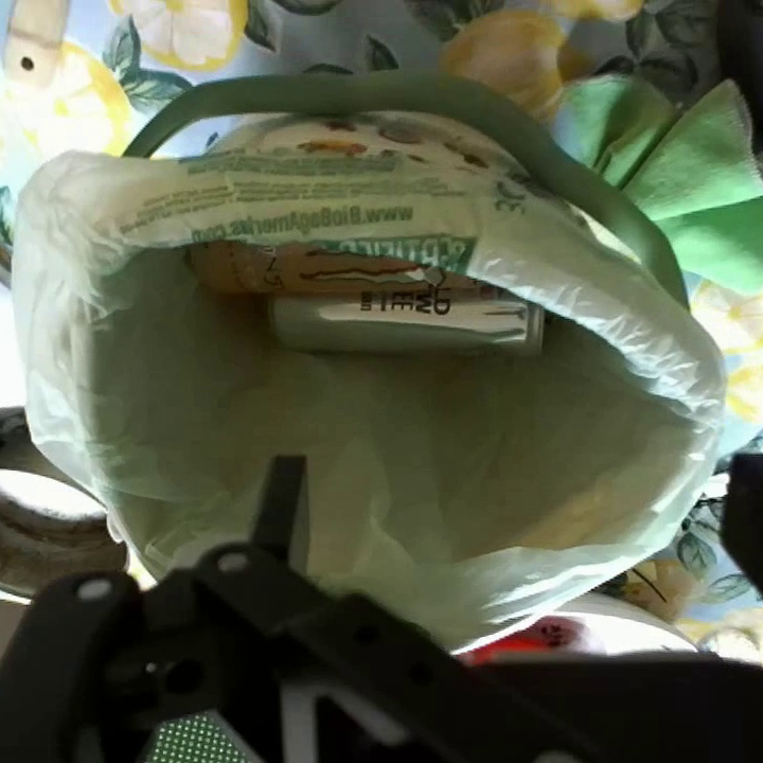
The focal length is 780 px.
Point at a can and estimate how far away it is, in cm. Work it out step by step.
Location: (442, 319)
Edge pixels: (270, 317), (542, 321)
Size in the image = sqrt((542 - 270)^2 + (321 - 317)^2) = 272 px
Physical size ≈ 15.1 cm
Distance = focal length * physical size / size in the image = 780 * 15.1 / 272 = 43.3 cm
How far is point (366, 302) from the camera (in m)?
0.424
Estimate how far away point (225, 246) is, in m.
0.394
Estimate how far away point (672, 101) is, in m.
0.437
